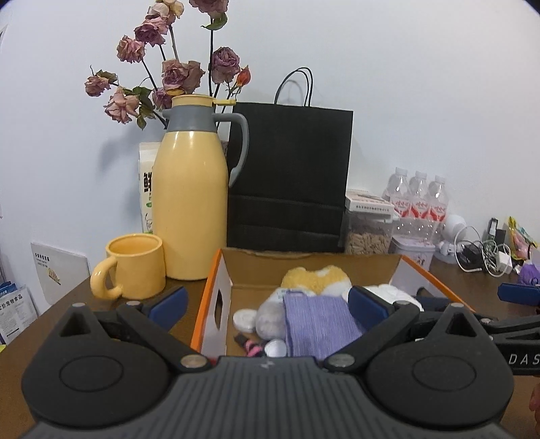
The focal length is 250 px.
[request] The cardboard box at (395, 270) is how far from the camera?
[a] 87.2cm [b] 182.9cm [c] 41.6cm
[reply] [c] 41.6cm
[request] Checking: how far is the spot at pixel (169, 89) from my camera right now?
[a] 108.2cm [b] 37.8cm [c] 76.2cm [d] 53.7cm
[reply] [b] 37.8cm
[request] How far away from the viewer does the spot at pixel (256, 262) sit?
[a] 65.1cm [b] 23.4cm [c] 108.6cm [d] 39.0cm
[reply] [d] 39.0cm
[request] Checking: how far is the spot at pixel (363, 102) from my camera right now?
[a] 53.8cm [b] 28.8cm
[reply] [a] 53.8cm
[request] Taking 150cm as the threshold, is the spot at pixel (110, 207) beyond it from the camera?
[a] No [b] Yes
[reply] [a] No
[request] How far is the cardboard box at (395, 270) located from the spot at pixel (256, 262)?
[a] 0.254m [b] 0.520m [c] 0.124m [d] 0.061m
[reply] [a] 0.254m
